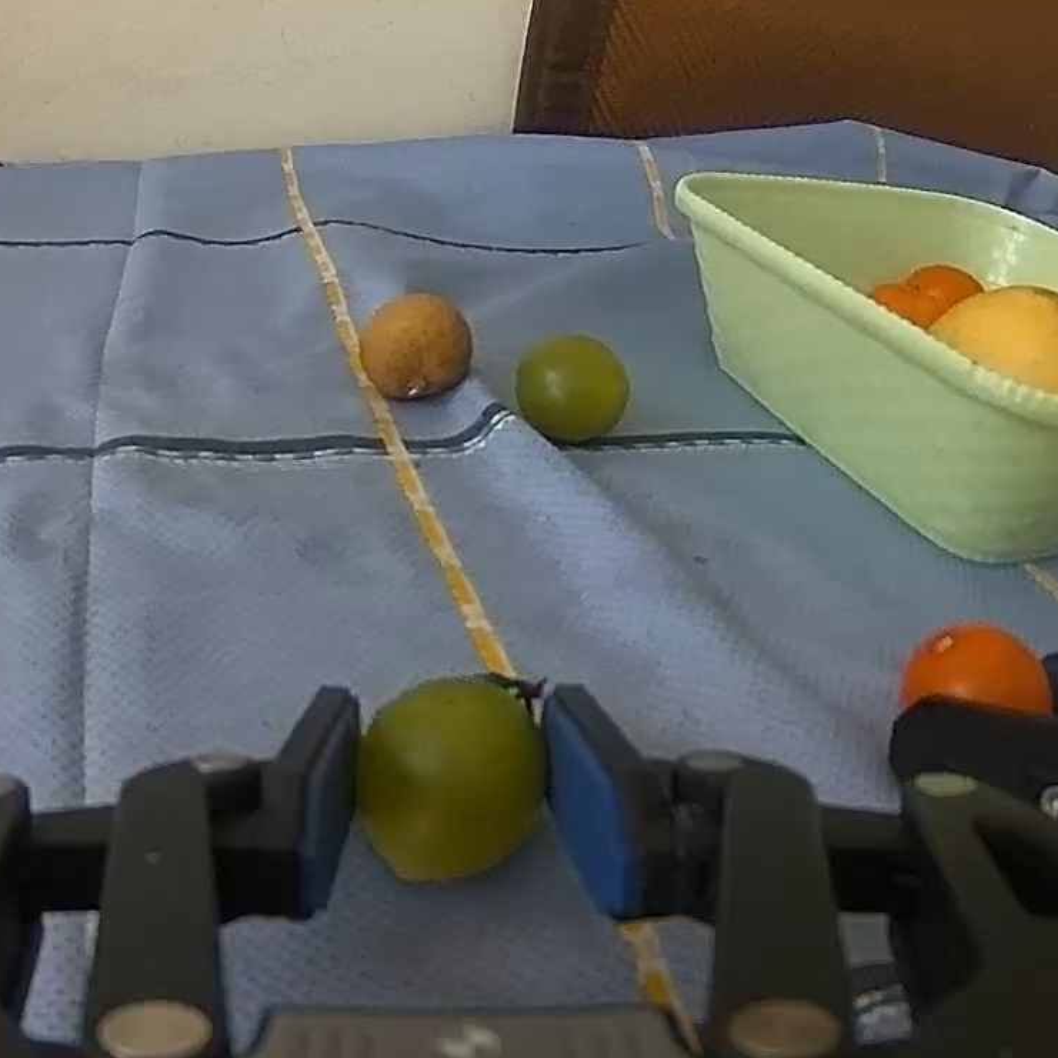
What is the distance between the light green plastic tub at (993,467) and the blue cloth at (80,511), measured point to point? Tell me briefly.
Close to 20.4cm.

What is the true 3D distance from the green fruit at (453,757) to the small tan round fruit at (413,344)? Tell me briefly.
About 15.3cm.

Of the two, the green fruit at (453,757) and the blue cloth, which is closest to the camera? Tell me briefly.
The green fruit is closest.

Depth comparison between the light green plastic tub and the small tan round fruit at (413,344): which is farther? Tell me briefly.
The small tan round fruit is deeper.

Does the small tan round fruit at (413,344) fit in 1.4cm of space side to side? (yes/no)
No.

